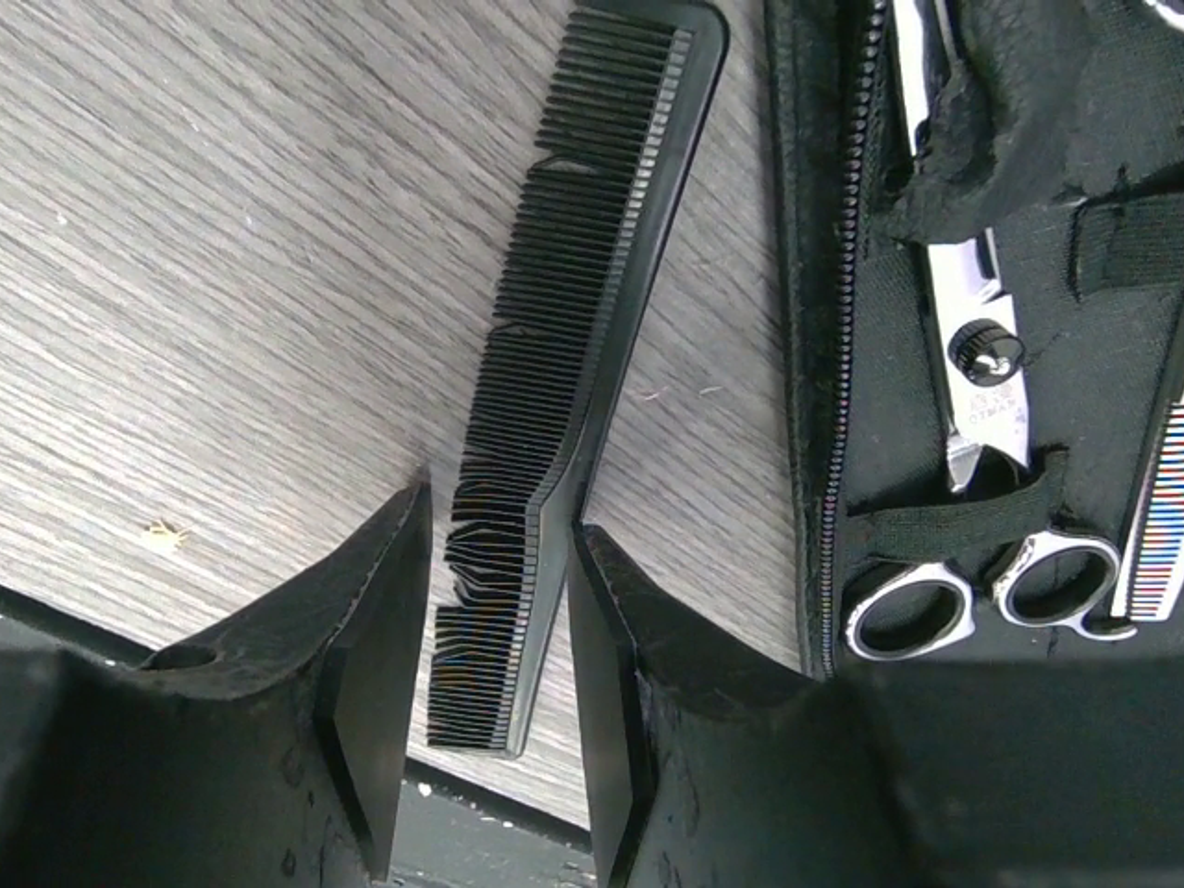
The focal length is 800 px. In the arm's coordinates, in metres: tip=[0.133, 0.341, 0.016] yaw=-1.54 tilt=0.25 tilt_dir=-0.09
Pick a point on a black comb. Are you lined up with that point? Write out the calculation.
Black comb: at (644, 50)
Where the gripper would land: (492, 529)
Gap right in the picture ≈ 0.020 m
Gap up in the picture ≈ 0.082 m
Picture right, in the arm's axes = (cos(yaw), sin(yaw)) = (cos(-1.54), sin(-1.54)) = (0.031, -1.000)
Picture up, in the arm's axes = (-sin(yaw), cos(yaw)) = (1.000, 0.031)
Move = gap right * picture right + gap up * picture up = 0.020 * (0.031, -1.000) + 0.082 * (1.000, 0.031) = (0.083, -0.017) m
New position = tip + move = (0.133, 0.341) + (0.083, -0.017) = (0.216, 0.324) m
Length of the move = sqrt(0.083^2 + (-0.017)^2) = 0.085 m
Lined up (within 0.02 m)? 0.085 >= 0.02, so no
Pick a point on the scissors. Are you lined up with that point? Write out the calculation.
Scissors: at (975, 343)
Where the gripper would land: (492, 529)
Gap right in the picture ≈ 0.071 m
Gap up in the picture ≈ 0.046 m
Picture right, in the arm's axes = (cos(yaw), sin(yaw)) = (cos(-1.54), sin(-1.54)) = (0.031, -1.000)
Picture up, in the arm's axes = (-sin(yaw), cos(yaw)) = (1.000, 0.031)
Move = gap right * picture right + gap up * picture up = 0.071 * (0.031, -1.000) + 0.046 * (1.000, 0.031) = (0.048, -0.070) m
New position = tip + move = (0.133, 0.341) + (0.048, -0.070) = (0.181, 0.271) m
Length of the move = sqrt(0.048^2 + (-0.070)^2) = 0.085 m
Lined up (within 0.02 m)? 0.085 >= 0.02, so no
